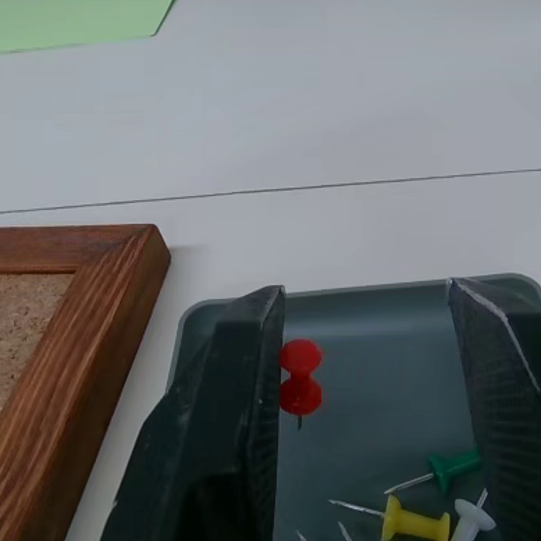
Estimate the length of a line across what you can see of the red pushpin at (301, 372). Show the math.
Actual size ≈ 1.5 cm
Opposite edges: (301, 340), (301, 419)
Size in the image = 419 - 340 = 79 px
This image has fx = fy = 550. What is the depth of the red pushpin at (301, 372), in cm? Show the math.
Depth = focal length * actual size / size in the image = 550 * 1.5 / 79 = 10.4 cm
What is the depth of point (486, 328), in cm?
7.9
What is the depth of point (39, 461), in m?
0.115
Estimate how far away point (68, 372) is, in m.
0.130
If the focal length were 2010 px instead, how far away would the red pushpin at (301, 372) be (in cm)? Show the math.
Depth = focal length * actual size / size in the image = 2010 * 1.5 / 79 = 38.2 cm
